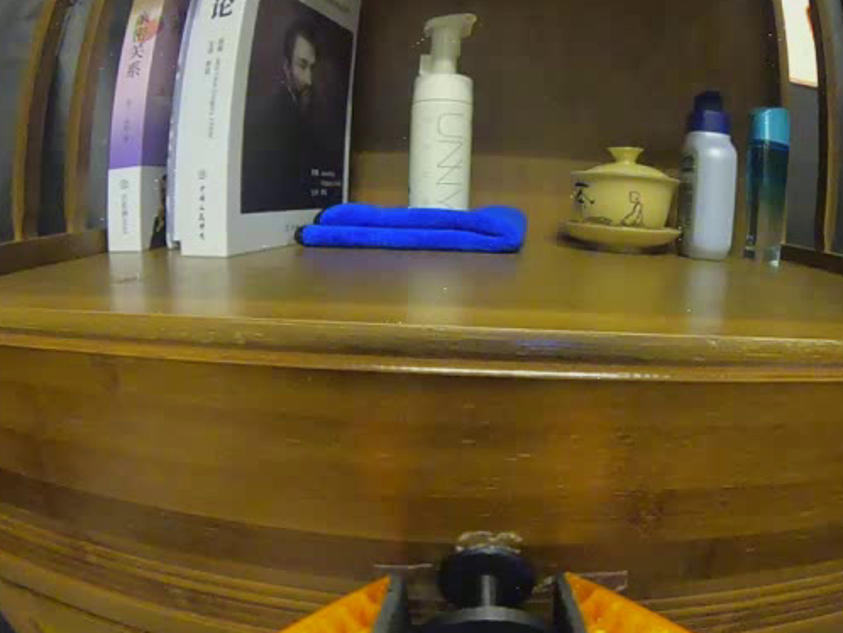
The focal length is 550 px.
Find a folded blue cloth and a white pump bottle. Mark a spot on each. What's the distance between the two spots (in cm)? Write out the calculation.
Folded blue cloth: pixel (415, 227), depth ≈ 33.3 cm
White pump bottle: pixel (440, 124), depth ≈ 35.0 cm
Gap across the image ≈ 9.1 cm
Depth gap = 35.0 - 33.3 = 1.7 cm
Straight-line distance = √(gap across the image² + depth gap²) = √(9.1² + 1.7²) = 9.3 cm
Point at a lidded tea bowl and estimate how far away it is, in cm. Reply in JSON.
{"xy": [625, 195], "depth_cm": 34.5}
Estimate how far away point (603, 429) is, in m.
0.142
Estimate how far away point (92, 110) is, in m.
0.261
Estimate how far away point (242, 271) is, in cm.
22.9
